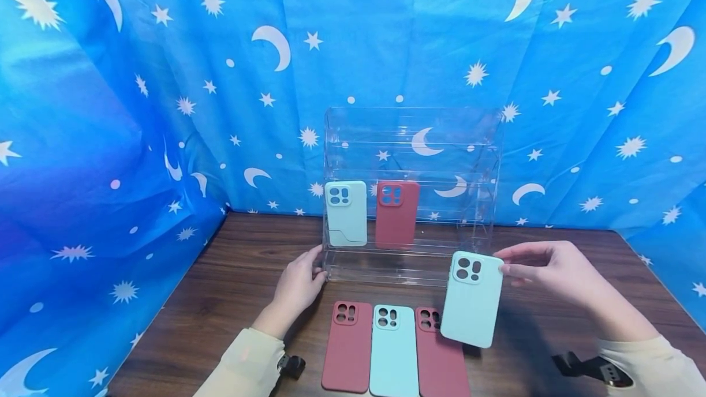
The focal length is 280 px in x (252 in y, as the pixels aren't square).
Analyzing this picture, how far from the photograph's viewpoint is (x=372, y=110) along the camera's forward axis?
54.1cm

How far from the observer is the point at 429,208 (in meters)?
0.69

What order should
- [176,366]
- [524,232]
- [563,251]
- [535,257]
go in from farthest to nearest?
1. [524,232]
2. [176,366]
3. [535,257]
4. [563,251]

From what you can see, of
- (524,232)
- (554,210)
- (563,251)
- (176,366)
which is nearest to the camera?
(563,251)

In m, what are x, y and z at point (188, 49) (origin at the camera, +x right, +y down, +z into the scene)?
(-0.300, -0.302, 0.505)

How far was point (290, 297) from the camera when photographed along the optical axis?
451mm

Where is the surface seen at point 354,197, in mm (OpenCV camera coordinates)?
(3, -2, 514)

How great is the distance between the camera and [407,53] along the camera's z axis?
45.3 centimetres

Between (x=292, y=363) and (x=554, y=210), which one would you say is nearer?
(x=292, y=363)

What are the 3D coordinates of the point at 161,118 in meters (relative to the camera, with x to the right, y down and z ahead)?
(-0.359, -0.165, 0.515)

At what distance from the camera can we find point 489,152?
0.56 metres

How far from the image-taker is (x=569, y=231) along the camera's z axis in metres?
0.71

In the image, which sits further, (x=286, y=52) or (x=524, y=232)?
(x=524, y=232)

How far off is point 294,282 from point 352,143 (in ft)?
1.08

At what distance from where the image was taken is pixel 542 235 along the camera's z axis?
28.33 inches

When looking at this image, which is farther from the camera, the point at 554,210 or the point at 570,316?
the point at 554,210

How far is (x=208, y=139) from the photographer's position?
0.62m

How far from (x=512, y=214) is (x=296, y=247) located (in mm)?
532

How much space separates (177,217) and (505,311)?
25.21 inches

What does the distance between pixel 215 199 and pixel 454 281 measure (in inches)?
24.17

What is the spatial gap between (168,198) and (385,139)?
431 mm

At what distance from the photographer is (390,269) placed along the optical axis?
616 mm

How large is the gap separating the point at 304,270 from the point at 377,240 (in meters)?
0.16
